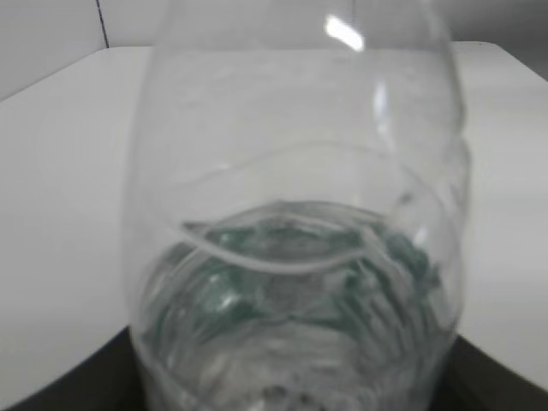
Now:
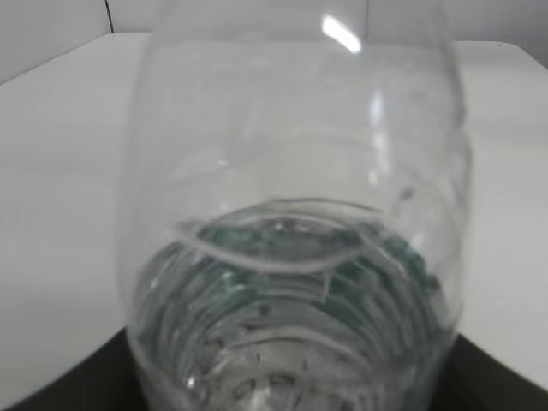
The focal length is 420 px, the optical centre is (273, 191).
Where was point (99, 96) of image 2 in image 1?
[100, 106]
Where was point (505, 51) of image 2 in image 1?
[486, 50]
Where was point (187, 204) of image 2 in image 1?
[194, 200]
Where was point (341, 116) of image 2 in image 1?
[334, 115]
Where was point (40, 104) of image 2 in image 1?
[44, 116]
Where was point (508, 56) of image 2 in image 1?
[489, 54]
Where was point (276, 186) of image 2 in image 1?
[278, 180]
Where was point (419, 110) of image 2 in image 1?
[408, 106]
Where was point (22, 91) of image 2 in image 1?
[25, 105]
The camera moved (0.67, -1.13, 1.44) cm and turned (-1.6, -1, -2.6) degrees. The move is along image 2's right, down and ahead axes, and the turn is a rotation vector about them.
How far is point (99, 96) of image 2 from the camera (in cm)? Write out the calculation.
In image 1: (100, 106)
Lens distortion: small
With the camera's turn undone = (100, 106) rotated by (1.6, 1, 2.6) degrees = (112, 87)
Disparity in x = 112 - 99 = 13 px
Pixels from centre = 112 - 273 = -161 px
Depth = (focal length · move right - pixels from centre · move ahead) / disparity = (420 · 0.67 - (-161) · 1.44) / 13 = (281.4 - (-231.84)) / 13 = 513.24 / 13 = 39.5 cm
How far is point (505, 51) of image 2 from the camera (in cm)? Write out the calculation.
In image 1: (486, 50)
Lens distortion: small
With the camera's turn undone = (486, 50) rotated by (1.6, 1, 2.6) degrees = (504, 46)
Disparity in y = 46 - 51 = -5 px, too small to triangulate
Estimated depth ≈ 52.2 cm
